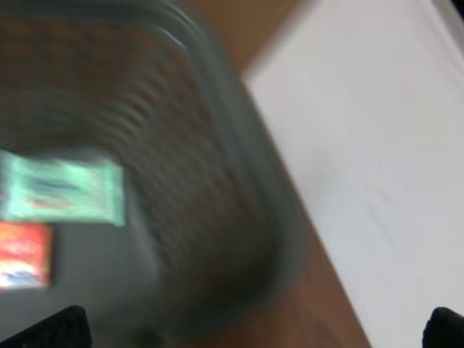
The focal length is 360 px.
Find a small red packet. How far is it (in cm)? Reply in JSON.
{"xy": [12, 254], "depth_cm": 40.8}
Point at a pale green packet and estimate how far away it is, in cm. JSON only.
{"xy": [59, 190], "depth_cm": 45.9}
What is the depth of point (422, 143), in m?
0.52
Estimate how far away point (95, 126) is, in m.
0.45
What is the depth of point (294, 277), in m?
0.29
